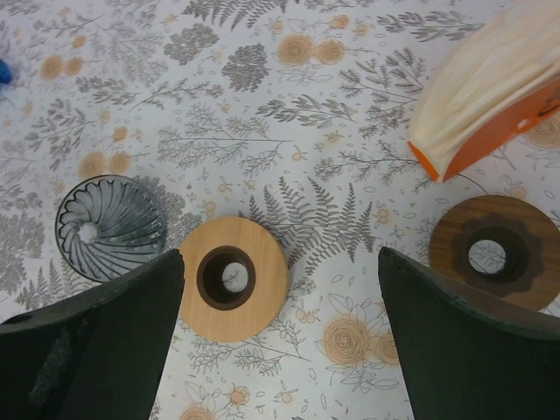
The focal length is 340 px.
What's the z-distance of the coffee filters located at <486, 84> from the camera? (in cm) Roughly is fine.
25 centimeters.
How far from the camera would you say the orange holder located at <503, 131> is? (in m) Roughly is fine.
0.28 meters.
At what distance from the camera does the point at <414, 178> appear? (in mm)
327 millimeters.
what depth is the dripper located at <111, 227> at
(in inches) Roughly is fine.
16 inches.
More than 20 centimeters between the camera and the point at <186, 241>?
Yep.
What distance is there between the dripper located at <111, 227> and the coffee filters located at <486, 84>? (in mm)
401 millimeters.
